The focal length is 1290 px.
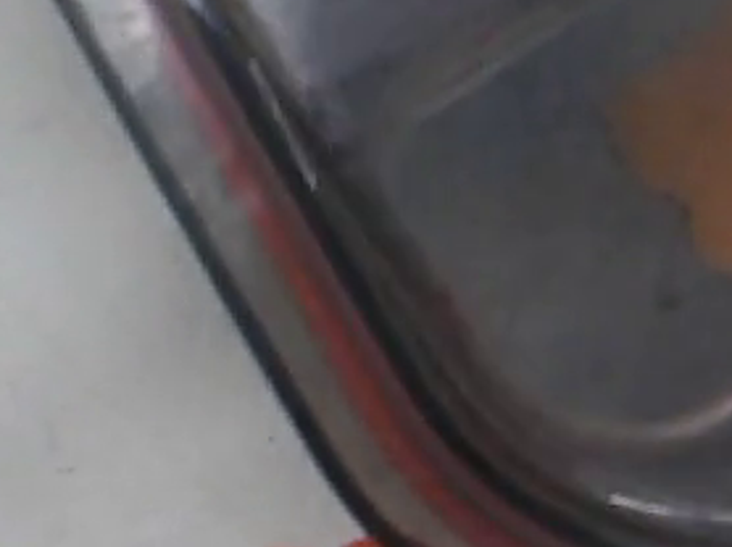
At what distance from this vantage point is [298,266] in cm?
12.0

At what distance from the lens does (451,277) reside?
175 millimetres

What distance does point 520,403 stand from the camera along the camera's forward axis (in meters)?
0.172

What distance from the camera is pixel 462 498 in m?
0.113

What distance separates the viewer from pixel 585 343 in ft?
0.572

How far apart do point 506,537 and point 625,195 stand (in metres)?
0.074

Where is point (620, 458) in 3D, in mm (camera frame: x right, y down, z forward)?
(33, 24, 171)

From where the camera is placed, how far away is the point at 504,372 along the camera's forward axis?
174 millimetres

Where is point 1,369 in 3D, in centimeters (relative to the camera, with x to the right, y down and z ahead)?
(-5.3, 1.4, 18.6)

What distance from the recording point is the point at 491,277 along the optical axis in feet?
0.575

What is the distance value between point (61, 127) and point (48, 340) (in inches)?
1.26

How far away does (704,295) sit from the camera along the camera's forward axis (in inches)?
6.82

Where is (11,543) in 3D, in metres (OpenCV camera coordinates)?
(-0.050, 0.038, 0.182)

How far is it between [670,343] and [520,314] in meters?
0.020

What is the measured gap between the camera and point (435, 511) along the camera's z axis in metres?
0.112
